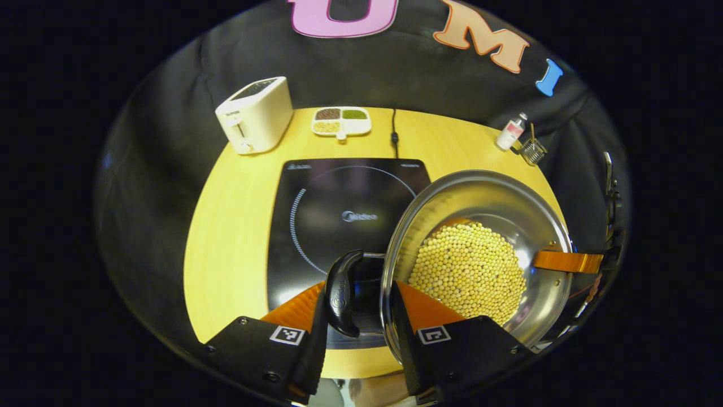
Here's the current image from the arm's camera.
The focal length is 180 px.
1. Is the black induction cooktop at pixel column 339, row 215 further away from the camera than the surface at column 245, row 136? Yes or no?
No.
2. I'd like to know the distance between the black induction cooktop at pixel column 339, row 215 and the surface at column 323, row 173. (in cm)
9.3 cm.
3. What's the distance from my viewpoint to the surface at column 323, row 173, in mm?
303 mm.
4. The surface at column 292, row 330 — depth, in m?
0.061 m.
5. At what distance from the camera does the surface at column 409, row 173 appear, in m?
0.314 m.
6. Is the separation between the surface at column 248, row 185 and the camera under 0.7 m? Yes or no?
Yes.
